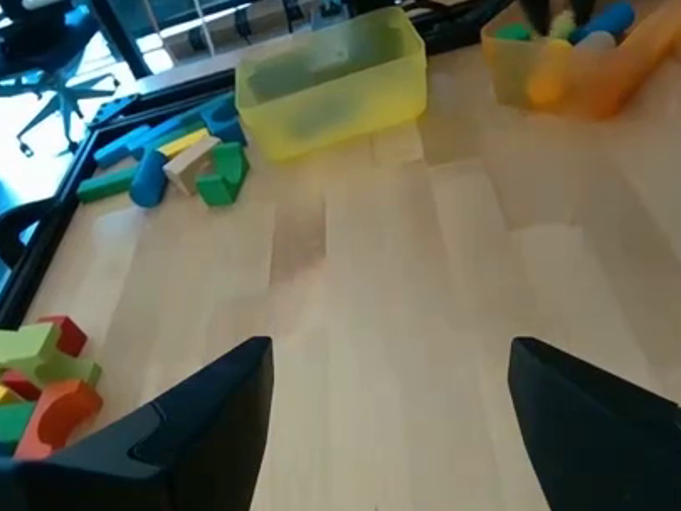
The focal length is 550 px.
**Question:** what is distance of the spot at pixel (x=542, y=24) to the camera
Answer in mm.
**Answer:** The camera sees the spot at pixel (x=542, y=24) at a depth of 341 mm.

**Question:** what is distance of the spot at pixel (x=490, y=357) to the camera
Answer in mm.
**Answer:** The camera sees the spot at pixel (x=490, y=357) at a depth of 335 mm.

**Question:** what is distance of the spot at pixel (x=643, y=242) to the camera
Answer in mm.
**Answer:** The camera sees the spot at pixel (x=643, y=242) at a depth of 365 mm.

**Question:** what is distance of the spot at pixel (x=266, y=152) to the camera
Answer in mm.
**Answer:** The camera sees the spot at pixel (x=266, y=152) at a depth of 543 mm.

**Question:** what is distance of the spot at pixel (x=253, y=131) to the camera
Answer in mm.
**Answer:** The camera sees the spot at pixel (x=253, y=131) at a depth of 525 mm.

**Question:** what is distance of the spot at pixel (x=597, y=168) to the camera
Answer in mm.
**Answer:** The camera sees the spot at pixel (x=597, y=168) at a depth of 425 mm.

